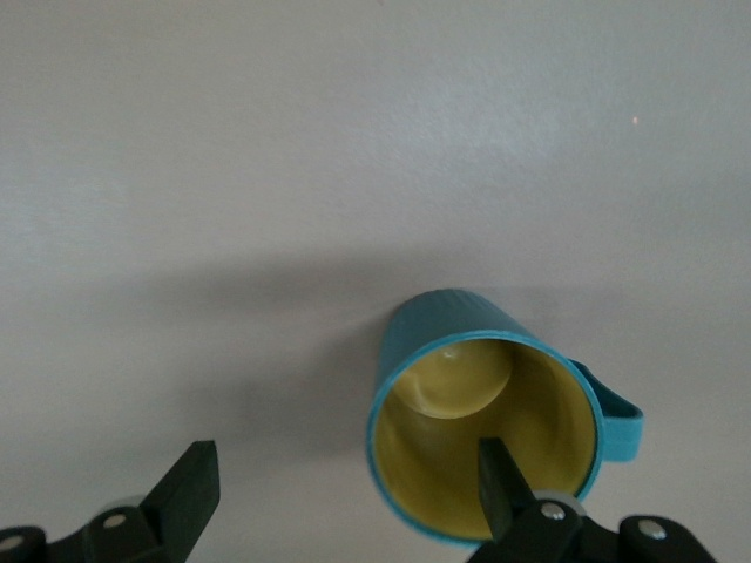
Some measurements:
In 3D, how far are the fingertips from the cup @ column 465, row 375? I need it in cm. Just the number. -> 9.2
